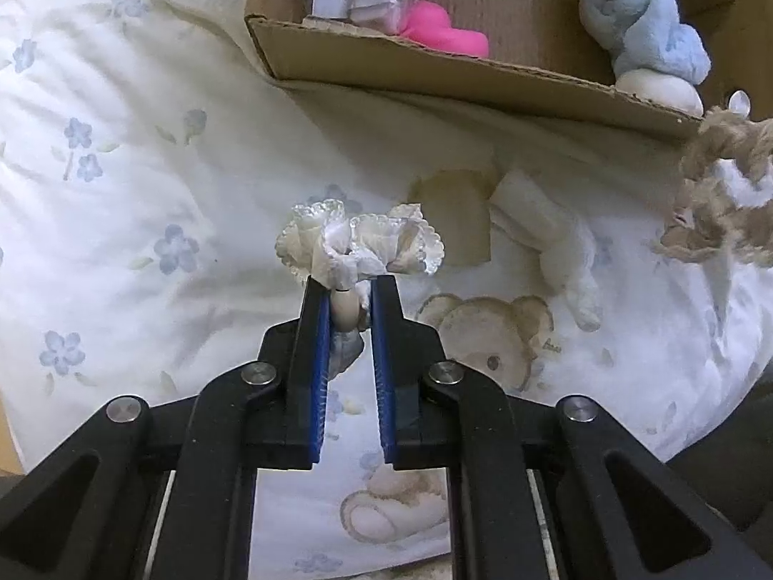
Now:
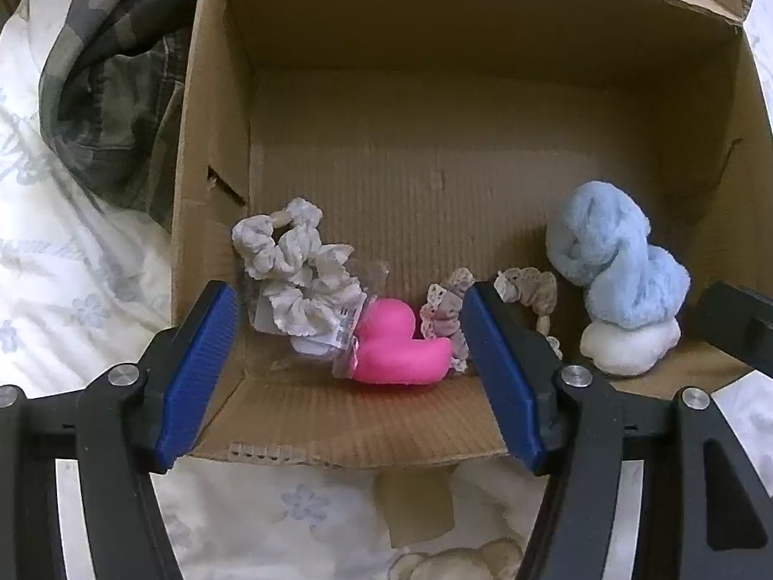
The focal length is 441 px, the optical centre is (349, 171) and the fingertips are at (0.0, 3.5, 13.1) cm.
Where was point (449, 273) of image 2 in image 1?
[490, 6]
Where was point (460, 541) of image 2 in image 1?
[493, 289]
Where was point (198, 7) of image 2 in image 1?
out of view
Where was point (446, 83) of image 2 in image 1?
out of view
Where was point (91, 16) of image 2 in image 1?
out of view
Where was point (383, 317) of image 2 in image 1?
[426, 12]
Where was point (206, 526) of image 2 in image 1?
[215, 236]
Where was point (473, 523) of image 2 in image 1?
[506, 266]
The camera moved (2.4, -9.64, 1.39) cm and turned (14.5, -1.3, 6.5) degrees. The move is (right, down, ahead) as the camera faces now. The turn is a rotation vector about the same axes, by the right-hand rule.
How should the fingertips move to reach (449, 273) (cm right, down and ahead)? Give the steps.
Match in image 1: (490, 6)
Lens distortion: too large to triangulate
Estimated depth ~ 22.7 cm
Right of the camera ~ 5.3 cm
Down from the camera ~ 5.5 cm
Offset = (right, down, depth) - fingertips = (5.3, 5.5, 22.7) - (0.0, 3.5, 13.1) = (5.3, 2.0, 9.6) cm
If I closed now, would that point be between the fingertips? no
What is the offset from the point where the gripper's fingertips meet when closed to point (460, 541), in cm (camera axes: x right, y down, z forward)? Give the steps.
Match in image 1: (493, 289)
Lens distortion: too large to triangulate
Estimated depth ~ 15.9 cm
Right of the camera ~ 5.6 cm
Down from the camera ~ 18.8 cm
Offset = (right, down, depth) - fingertips = (5.6, 18.8, 15.9) - (0.0, 3.5, 13.1) = (5.6, 15.3, 2.8) cm
If I closed now, would that point be between the fingertips? no
